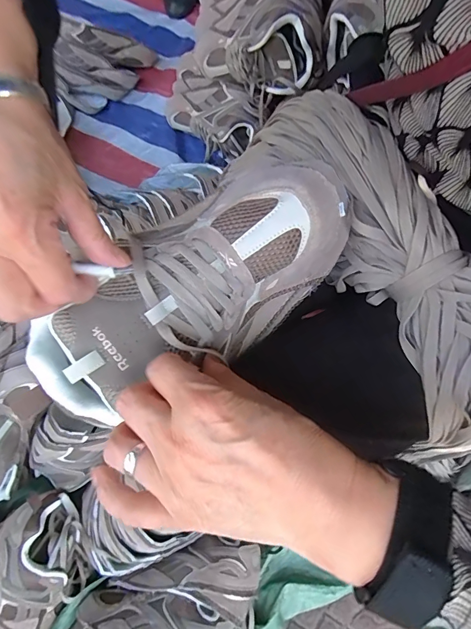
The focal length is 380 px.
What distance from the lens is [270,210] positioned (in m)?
0.264

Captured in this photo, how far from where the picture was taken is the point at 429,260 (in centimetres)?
26.6

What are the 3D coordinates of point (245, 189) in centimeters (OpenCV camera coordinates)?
(0.7, -9.2, 28.1)

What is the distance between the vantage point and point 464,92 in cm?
19.8

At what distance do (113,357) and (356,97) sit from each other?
0.924 ft

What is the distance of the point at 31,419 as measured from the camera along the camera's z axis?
67.8 centimetres

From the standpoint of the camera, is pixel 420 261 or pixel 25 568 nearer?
pixel 420 261

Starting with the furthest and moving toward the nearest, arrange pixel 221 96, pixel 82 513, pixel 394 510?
1. pixel 221 96
2. pixel 82 513
3. pixel 394 510

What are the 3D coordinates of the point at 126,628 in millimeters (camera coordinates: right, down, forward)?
(-162, 466, 566)

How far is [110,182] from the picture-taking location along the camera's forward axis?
0.942m

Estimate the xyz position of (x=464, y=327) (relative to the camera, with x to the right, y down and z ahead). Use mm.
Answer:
(157, 9, 261)

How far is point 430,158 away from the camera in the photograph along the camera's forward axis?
0.886 feet

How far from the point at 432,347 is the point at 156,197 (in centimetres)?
59.3

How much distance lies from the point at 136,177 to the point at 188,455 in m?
0.888

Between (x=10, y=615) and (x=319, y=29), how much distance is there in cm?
99.4

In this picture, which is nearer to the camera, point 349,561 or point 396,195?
point 349,561

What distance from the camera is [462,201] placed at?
268 mm

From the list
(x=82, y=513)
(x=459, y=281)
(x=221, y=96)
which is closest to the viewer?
(x=459, y=281)

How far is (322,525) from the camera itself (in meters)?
0.171

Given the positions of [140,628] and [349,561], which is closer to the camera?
[349,561]

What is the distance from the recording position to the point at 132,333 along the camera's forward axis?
0.252 meters

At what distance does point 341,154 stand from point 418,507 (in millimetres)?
249

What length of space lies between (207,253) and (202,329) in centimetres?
5.3
